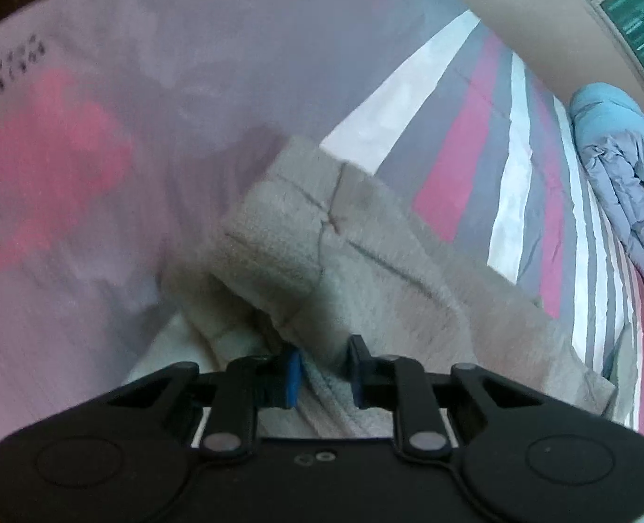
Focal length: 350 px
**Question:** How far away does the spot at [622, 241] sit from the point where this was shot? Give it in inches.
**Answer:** 29.0 in

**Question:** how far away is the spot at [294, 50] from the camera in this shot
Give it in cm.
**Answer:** 30.8 cm

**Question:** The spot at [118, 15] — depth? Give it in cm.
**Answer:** 22.0 cm

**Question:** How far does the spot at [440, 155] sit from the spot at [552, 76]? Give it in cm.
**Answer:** 146.0 cm

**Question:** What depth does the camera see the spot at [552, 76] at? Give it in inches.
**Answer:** 46.7 in

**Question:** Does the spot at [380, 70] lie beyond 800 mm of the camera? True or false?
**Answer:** false

